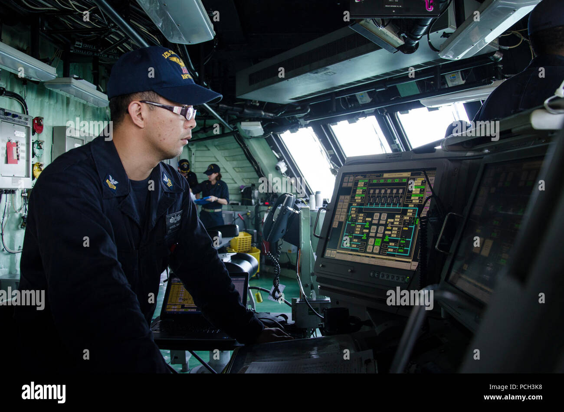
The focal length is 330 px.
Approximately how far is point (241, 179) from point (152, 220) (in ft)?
22.8

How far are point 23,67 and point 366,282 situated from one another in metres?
3.65

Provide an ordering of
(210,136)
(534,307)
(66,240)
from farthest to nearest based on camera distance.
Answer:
(210,136)
(66,240)
(534,307)

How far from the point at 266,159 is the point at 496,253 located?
6844 mm

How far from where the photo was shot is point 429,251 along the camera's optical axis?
137 cm

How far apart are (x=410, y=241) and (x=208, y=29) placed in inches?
82.4

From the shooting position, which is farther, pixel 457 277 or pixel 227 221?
pixel 227 221

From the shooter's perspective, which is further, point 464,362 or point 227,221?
point 227,221

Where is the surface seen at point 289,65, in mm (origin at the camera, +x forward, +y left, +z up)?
(4012, -87, 1718)

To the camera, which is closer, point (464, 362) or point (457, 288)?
point (464, 362)

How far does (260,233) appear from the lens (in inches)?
283

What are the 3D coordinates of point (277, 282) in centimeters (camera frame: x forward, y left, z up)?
(279, 4, -65)

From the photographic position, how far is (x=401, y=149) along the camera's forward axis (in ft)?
17.7

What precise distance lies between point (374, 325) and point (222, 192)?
215 inches

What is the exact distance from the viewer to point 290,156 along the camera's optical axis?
298 inches

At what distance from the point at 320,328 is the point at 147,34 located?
3522 mm

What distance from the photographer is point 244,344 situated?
4.65 feet

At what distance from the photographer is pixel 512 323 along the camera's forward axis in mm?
382

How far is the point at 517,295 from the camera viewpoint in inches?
14.9

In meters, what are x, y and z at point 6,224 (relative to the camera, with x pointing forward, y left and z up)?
(3.96, 3.32, -0.23)

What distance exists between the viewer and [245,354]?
1.21 m

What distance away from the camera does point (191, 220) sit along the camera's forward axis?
156 centimetres

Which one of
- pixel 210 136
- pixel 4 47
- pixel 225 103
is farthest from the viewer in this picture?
pixel 210 136
